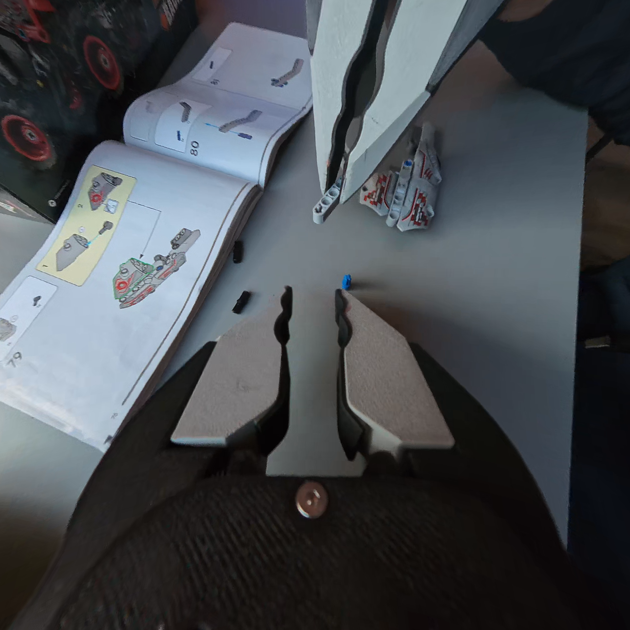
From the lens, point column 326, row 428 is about 152 millimeters away.
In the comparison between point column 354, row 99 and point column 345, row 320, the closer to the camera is point column 345, row 320.
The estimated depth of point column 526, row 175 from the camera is 209 millimeters.
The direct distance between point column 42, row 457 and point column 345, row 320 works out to 187 millimeters.
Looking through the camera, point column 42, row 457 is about 148 millimeters away.
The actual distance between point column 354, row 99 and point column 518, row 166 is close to 160 millimeters.
